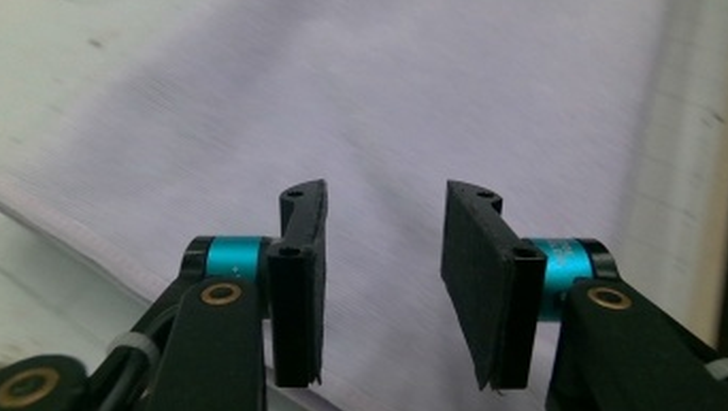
Input: Which lies at the greater depth: the spot at pixel (641, 154) or the spot at pixel (271, 397)?
A. the spot at pixel (271, 397)
B. the spot at pixel (641, 154)
Output: B
Input: which is nearer, the spot at pixel (405, 367) or the spot at pixel (18, 207)
A. the spot at pixel (18, 207)
B. the spot at pixel (405, 367)
Output: B
Input: What's the straight distance from the towel seen at (441, 103) over to the spot at pixel (405, 367)?
A. 18.0 cm
B. 6.7 cm
C. 4.0 cm
D. 11.0 cm
Output: D
